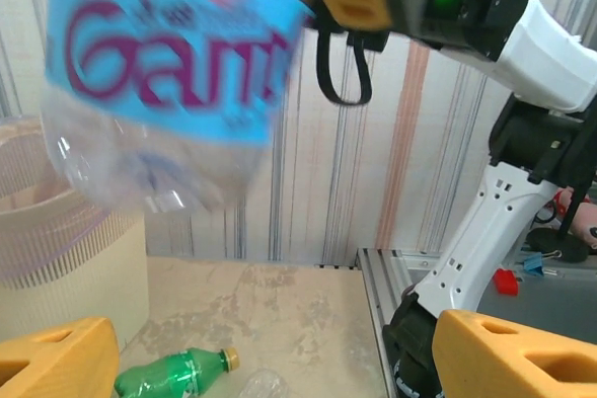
Prompt: What is the distance that the fingertips are from the beige bin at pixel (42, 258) (centimeters)? Round it.
Response: 40 cm away.

